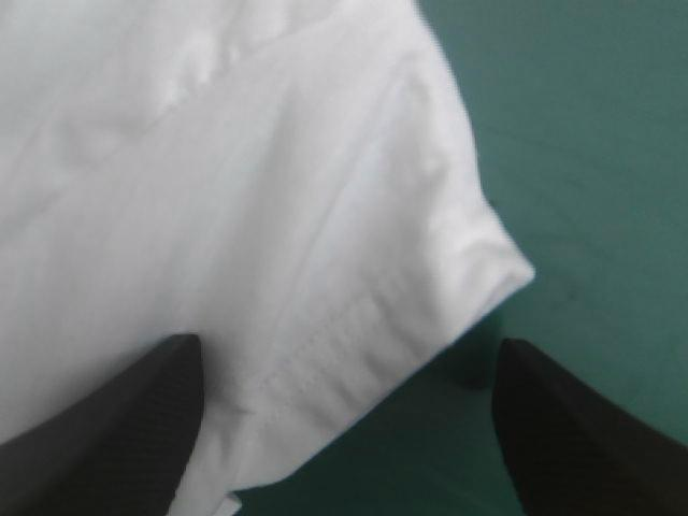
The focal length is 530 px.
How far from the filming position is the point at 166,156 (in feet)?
0.372

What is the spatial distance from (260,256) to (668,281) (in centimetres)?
9.3

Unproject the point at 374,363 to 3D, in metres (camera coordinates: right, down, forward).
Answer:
(0.007, 0.031, 0.125)

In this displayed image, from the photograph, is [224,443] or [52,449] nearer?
[52,449]

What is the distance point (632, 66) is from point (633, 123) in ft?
0.039

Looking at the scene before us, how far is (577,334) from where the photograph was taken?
124mm

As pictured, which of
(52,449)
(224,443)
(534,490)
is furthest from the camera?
(224,443)

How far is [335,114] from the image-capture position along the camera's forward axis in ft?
0.369

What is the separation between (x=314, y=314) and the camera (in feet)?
0.401

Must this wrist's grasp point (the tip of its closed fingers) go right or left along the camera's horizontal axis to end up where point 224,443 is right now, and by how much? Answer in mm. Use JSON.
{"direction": "left", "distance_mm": 29}

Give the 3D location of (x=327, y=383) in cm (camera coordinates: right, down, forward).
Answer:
(-0.4, 3.5, 12.5)

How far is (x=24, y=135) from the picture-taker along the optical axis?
0.110 meters

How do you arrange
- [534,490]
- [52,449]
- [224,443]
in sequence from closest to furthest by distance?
[52,449] < [534,490] < [224,443]

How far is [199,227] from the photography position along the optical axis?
0.385ft

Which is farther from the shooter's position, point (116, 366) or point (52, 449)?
point (116, 366)

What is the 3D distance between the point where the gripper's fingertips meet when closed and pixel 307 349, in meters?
0.011

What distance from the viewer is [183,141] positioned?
113mm

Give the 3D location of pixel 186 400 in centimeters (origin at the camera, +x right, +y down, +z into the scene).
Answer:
(-3.2, 3.5, 11.0)

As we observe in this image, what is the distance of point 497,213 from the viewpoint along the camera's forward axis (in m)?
0.118

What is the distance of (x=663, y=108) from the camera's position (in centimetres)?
11.5

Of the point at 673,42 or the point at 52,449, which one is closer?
the point at 52,449

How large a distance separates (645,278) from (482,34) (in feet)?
0.219

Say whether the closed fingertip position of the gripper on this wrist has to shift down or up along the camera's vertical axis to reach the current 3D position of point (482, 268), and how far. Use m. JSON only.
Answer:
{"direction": "up", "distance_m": 0.024}

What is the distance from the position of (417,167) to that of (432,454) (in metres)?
0.069

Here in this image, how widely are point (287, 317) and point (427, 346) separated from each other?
0.033 metres

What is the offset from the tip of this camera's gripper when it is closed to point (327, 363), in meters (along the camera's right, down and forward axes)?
(-0.005, -0.002, 0.002)

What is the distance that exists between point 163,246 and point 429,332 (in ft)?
0.205
